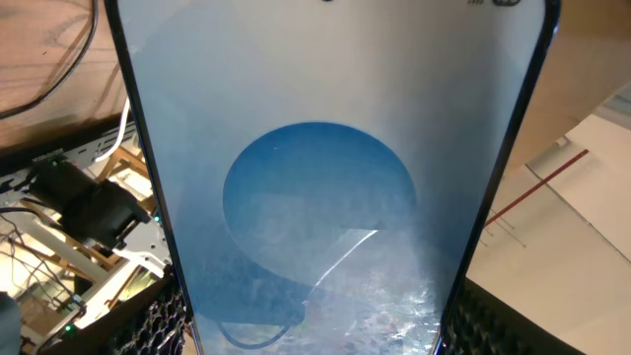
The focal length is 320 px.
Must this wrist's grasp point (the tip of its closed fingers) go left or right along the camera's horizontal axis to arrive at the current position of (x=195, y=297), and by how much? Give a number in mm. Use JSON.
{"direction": "left", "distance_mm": 34}

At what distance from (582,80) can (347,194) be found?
0.907m

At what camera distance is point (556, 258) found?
2732 millimetres

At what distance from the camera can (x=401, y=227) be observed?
7.8cm

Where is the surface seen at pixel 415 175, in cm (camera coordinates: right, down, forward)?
(2.2, -0.1, 7.2)

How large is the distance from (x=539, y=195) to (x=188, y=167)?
3.750 m

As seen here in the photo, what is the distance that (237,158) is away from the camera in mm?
71

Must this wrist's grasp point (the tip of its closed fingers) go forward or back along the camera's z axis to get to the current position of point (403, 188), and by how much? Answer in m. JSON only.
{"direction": "back", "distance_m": 0.021}

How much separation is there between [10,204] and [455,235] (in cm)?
62.1

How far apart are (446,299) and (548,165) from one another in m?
3.580

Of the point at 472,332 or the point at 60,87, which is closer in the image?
the point at 472,332

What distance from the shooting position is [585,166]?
2703 mm

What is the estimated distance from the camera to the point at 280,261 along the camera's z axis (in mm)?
84

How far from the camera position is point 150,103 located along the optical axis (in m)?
0.066

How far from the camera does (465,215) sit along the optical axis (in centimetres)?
7.5

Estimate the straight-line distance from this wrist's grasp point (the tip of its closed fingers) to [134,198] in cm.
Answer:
45.4

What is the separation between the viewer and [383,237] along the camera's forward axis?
80 mm

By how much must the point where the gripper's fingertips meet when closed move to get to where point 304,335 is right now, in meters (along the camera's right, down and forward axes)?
(-0.003, 0.015, 0.003)

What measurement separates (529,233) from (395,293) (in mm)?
3575

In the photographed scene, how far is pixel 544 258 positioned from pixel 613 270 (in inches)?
18.83

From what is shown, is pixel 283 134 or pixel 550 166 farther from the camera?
pixel 550 166

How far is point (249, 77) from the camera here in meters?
0.064

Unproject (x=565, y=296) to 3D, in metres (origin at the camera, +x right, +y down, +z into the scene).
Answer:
(1.982, 0.945, 2.536)

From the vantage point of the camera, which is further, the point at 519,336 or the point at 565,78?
the point at 565,78

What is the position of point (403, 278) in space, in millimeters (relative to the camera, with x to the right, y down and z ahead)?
(23, 26, 84)

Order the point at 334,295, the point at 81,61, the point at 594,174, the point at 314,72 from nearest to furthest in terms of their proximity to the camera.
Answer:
the point at 314,72 < the point at 334,295 < the point at 81,61 < the point at 594,174

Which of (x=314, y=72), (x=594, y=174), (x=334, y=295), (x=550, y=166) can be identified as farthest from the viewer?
(x=550, y=166)
